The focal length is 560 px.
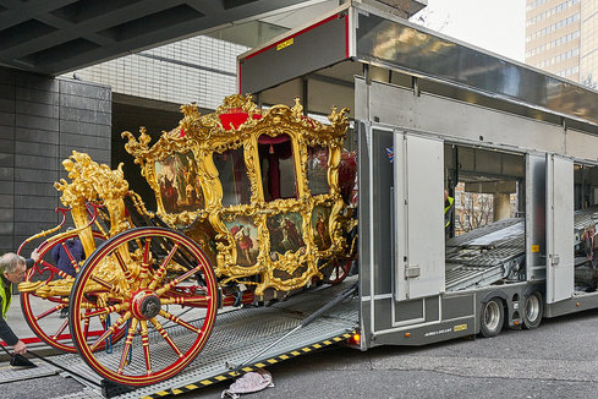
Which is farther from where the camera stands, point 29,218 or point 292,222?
point 29,218

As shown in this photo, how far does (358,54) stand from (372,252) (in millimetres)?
2232

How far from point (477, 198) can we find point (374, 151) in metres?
17.4

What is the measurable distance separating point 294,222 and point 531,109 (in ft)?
14.5

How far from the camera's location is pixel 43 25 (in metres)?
9.92

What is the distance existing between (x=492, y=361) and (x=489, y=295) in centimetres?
141

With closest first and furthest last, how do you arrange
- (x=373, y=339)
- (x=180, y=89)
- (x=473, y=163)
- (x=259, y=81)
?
1. (x=373, y=339)
2. (x=259, y=81)
3. (x=473, y=163)
4. (x=180, y=89)

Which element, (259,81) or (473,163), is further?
(473,163)

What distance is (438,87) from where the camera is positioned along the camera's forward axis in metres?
7.40

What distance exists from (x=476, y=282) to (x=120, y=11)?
6.88 metres

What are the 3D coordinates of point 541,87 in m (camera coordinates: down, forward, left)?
(-1.74, 8.82, -3.76)

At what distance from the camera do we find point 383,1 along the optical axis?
17.7 meters

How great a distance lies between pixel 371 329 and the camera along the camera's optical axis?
6.41 m

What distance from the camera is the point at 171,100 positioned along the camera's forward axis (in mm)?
14310

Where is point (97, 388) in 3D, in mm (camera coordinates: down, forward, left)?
(1851, 5371, 1976)

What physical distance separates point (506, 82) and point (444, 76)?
1.46 metres

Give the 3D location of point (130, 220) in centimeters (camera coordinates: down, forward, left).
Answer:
(24, 625, 191)

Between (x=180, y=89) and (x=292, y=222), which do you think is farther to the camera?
(x=180, y=89)

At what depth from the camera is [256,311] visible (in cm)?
807

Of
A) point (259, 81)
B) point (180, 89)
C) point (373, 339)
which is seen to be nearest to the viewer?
point (373, 339)

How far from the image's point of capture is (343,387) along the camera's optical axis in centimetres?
566

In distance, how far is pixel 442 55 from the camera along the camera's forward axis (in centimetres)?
725

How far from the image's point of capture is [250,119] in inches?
249
